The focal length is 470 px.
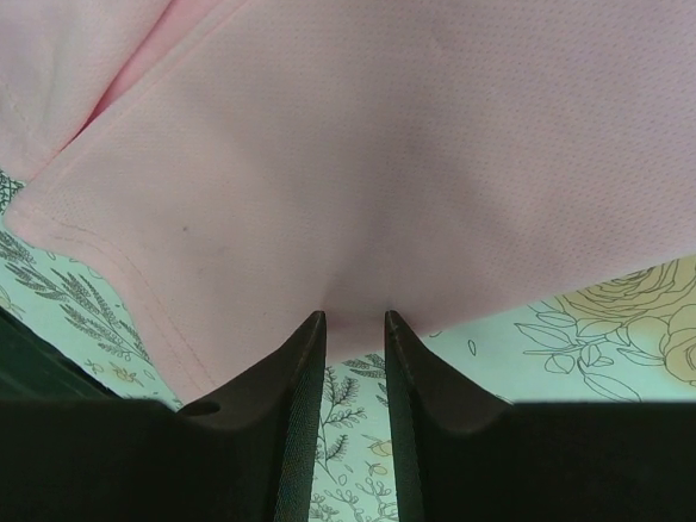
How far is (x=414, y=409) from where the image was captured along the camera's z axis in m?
0.075

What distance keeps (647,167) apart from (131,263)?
165 millimetres

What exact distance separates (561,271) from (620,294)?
0.067 feet

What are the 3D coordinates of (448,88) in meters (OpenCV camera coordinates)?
(0.023, -0.039, 0.106)

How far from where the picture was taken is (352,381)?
7.17 inches

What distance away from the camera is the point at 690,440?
0.103 feet

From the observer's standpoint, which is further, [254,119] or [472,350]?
[472,350]

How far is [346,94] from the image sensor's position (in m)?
0.114

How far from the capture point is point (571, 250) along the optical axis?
0.117m

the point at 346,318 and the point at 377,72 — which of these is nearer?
the point at 377,72

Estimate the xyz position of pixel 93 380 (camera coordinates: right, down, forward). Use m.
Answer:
(-0.131, 0.062, 0.242)

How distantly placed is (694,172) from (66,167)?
0.552 ft

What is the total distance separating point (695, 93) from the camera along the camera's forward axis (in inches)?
3.61

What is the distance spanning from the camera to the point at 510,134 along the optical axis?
0.107 meters

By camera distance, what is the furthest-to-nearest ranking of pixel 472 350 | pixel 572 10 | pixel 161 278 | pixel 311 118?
pixel 161 278, pixel 472 350, pixel 311 118, pixel 572 10

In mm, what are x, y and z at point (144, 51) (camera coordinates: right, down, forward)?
(-53, -55, 123)

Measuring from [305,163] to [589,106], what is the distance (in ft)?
0.233

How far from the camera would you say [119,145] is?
0.457 feet

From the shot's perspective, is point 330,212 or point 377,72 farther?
point 330,212

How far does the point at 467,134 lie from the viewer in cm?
11.0

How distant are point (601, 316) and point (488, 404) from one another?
0.250 ft

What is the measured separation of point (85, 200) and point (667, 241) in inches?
6.66

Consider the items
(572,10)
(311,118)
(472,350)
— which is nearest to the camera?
(572,10)
